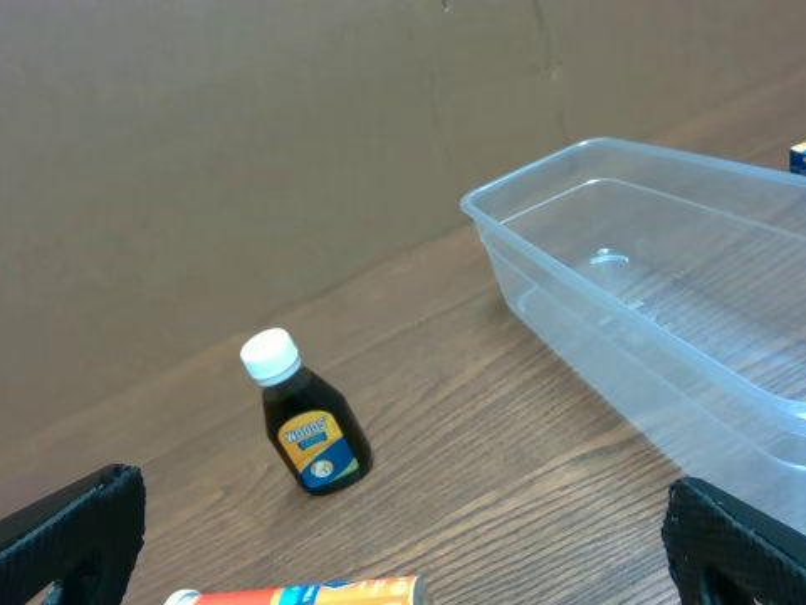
> How much lateral travel brings the tool tip in line with the container near 724,284 (cm)?
22 centimeters right
> Is the bottle near 318,437 sitting left or right of the fingertips?
Left
> What's the remaining forward stroke to the container near 724,284 (cm)?
Around 27 centimeters
